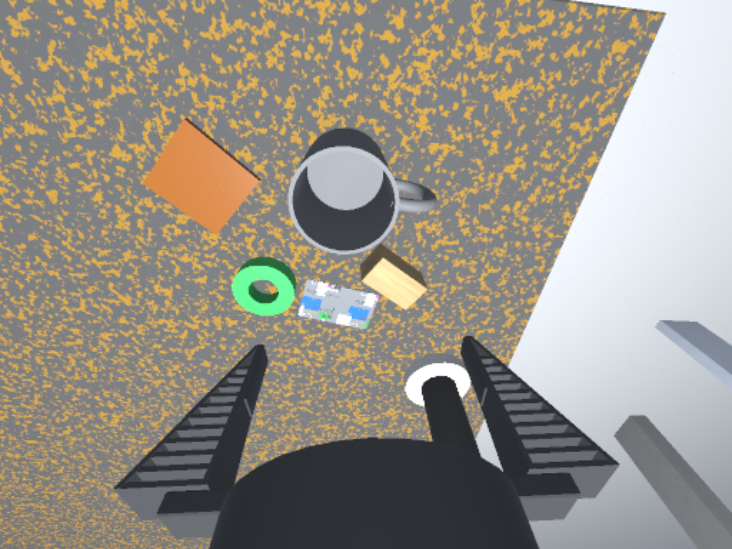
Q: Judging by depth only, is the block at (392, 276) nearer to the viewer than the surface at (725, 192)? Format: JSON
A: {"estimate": true}
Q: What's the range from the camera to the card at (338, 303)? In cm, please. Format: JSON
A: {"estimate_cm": 37.8}
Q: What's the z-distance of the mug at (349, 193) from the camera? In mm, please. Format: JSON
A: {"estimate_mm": 307}
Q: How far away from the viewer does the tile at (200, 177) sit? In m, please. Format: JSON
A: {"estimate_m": 0.291}
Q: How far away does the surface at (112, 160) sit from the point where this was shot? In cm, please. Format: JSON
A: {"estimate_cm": 28.6}
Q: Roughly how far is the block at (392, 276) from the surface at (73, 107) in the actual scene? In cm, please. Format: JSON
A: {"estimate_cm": 30.8}
